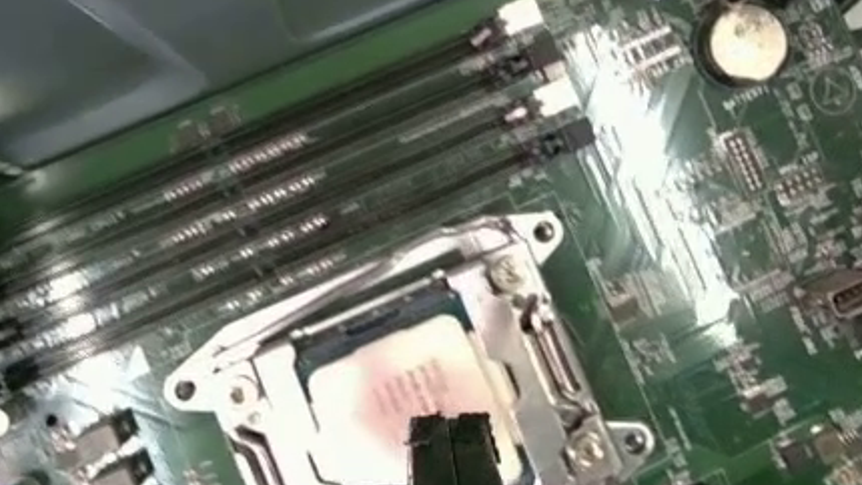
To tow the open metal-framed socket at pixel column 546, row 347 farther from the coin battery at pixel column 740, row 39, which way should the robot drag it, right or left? left
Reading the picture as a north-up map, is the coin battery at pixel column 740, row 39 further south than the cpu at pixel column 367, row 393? no
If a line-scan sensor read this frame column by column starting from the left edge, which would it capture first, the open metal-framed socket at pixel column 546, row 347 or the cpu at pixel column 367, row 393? the cpu
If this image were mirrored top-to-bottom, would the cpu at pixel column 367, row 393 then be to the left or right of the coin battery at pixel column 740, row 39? left
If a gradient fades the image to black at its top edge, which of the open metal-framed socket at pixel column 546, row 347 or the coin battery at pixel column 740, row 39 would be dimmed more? the coin battery
